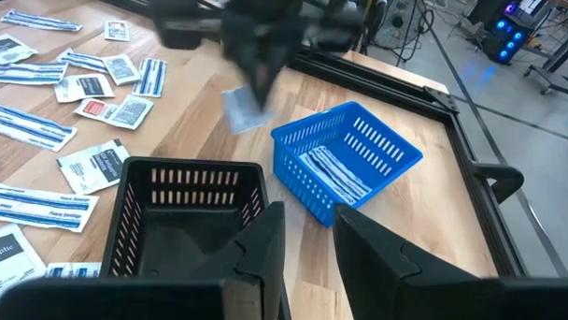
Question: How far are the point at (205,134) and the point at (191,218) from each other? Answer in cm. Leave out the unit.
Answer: 12

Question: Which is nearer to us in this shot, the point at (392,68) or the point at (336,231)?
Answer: point at (336,231)

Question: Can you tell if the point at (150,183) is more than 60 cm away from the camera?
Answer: nope

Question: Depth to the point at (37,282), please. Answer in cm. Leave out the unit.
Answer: 3

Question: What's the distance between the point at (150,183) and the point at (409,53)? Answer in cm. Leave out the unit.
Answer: 355

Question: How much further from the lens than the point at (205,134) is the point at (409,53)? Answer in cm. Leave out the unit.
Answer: 291

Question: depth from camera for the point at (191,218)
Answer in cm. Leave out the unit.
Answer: 28

